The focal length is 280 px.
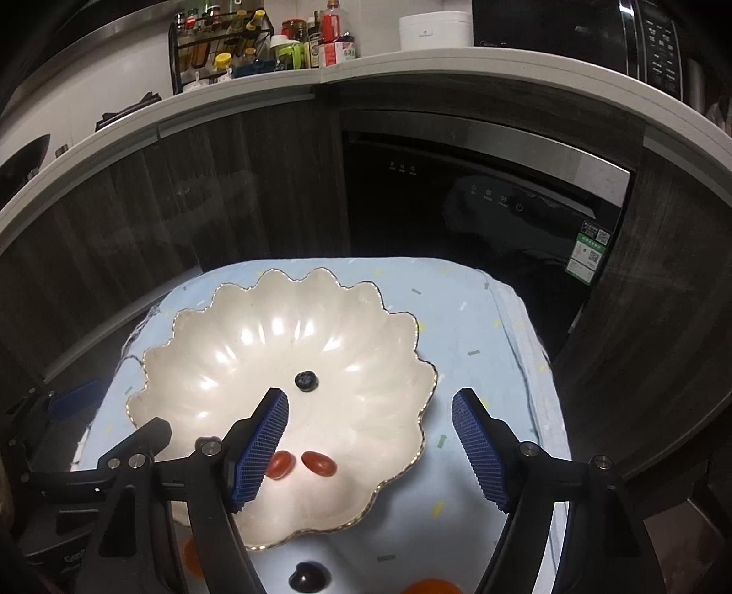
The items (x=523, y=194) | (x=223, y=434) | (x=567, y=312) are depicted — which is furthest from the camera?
(x=567, y=312)

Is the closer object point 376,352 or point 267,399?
point 267,399

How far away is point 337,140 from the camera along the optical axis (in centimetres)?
57.6

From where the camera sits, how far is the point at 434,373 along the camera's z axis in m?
0.203

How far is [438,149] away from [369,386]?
1.277 feet

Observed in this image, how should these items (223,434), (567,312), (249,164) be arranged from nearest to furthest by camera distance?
(223,434)
(567,312)
(249,164)

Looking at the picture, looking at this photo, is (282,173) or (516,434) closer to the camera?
(516,434)

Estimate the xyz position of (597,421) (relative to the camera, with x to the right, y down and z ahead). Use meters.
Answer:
(0.417, 0.193, 0.361)

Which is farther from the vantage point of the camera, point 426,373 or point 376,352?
point 376,352

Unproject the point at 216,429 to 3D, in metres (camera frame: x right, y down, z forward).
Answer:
(-0.152, 0.112, 0.234)

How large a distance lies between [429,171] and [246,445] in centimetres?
48.9

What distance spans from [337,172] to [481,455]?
70.7 centimetres

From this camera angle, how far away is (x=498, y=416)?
0.776 ft

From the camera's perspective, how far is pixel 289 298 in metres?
0.316

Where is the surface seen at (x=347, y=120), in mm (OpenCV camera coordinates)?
(-50, -437, 515)

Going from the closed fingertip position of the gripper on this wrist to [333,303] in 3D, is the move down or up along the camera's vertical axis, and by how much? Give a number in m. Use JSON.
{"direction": "up", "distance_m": 0.051}

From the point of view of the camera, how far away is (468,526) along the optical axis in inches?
6.58

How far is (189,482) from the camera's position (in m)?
0.056

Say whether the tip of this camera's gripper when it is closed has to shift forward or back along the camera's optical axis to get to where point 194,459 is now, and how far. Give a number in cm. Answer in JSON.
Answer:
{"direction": "back", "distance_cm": 6.5}

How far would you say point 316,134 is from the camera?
55.9cm

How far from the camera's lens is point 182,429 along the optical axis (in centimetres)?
21.6

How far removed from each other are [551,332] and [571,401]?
5.90 inches

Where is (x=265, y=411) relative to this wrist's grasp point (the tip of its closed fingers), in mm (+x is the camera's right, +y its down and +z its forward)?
(-39, -2, -35)

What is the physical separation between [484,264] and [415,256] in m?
0.176

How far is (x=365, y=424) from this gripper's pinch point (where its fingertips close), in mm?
124

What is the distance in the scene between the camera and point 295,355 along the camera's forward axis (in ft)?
0.989

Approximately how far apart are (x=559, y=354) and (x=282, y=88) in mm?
746
